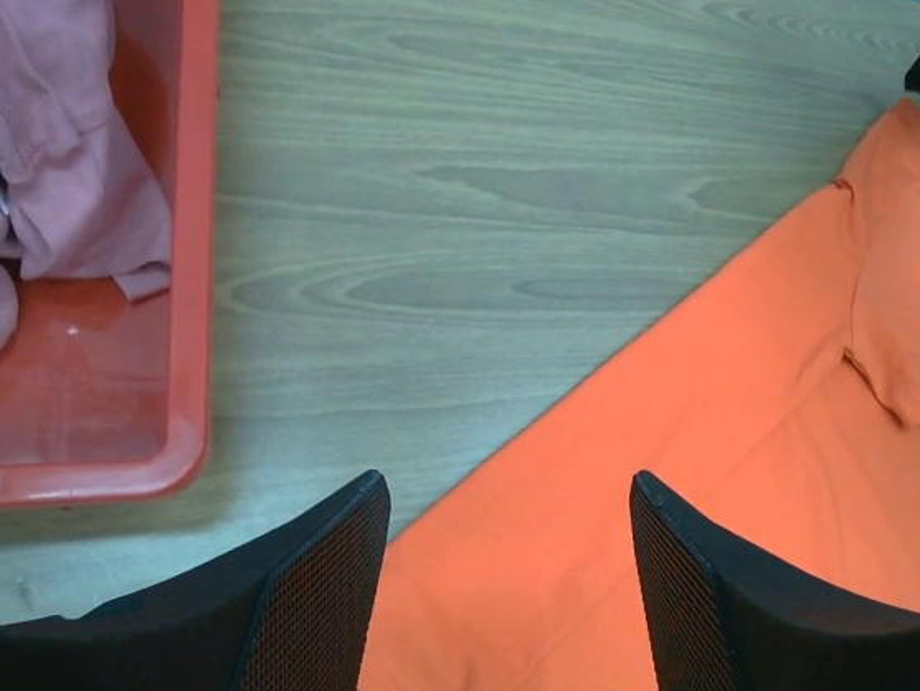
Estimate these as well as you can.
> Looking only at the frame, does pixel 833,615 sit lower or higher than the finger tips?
Pixel 833,615 is lower in the frame.
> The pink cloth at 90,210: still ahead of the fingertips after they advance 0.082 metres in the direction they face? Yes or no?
Yes.
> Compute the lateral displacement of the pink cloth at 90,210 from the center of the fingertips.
Roughly 0.177 metres to the left for the pink cloth at 90,210.
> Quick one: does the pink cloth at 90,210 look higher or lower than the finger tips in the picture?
In the picture, the pink cloth at 90,210 appears higher than the finger tips.
